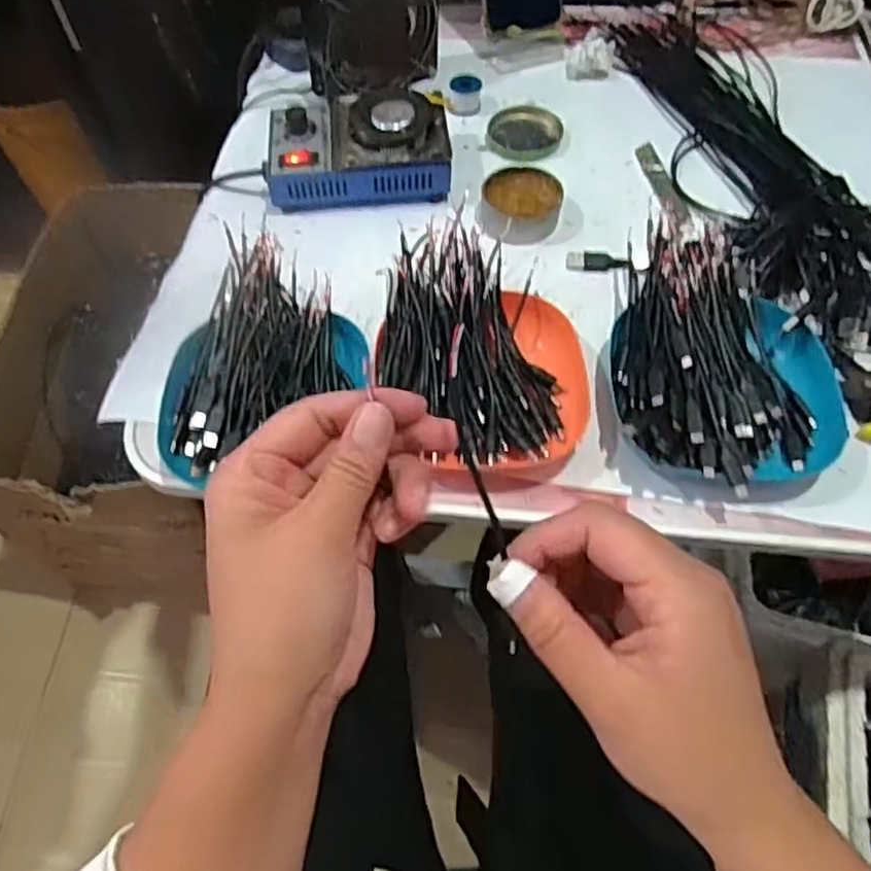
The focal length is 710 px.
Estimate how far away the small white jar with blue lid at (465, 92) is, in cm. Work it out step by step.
Edges: (465, 73), (465, 116)
Real size ≈ 3.9 cm
Apparent size = 116 - 73 = 43 px
Distance = focal length · real size / apparent size = 710 · 3.9 / 43 = 64.4 cm
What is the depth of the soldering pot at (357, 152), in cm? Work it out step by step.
Edges: (267, 157), (451, 142)
Real size ≈ 15.4 cm
Apparent size = √((451 - 267)² + (157 - 142)²) = 185 px
Distance = focal length · real size / apparent size = 710 · 15.4 / 185 = 59.1 cm
